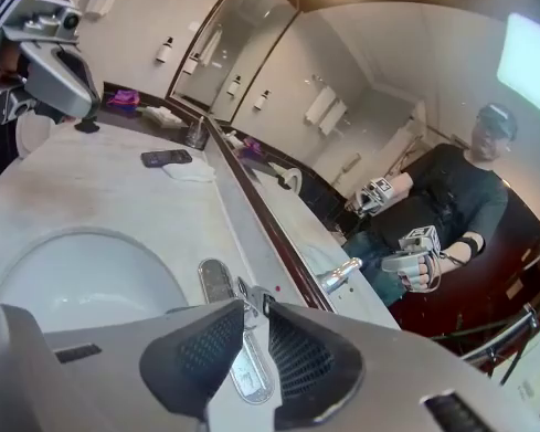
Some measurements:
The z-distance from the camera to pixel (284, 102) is 1287 mm.
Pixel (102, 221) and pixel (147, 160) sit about 278 mm from each other.
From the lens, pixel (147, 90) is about 768 mm away.
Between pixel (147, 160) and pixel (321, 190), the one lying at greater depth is pixel (321, 190).
